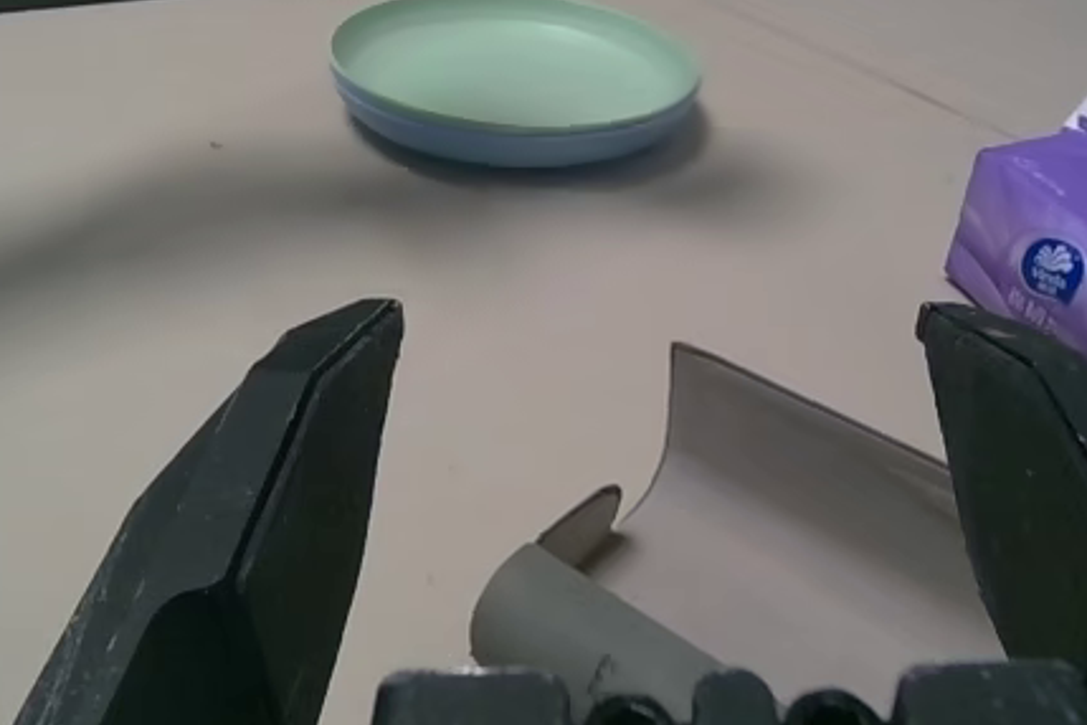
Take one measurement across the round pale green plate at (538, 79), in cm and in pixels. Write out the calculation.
Actual size ≈ 18.2 cm
Edge pixels: (333, 79), (700, 79)
Size in the image = 700 - 333 = 367 px
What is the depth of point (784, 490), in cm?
26.3
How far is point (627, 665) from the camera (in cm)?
20.8
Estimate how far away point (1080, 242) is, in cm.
33.3
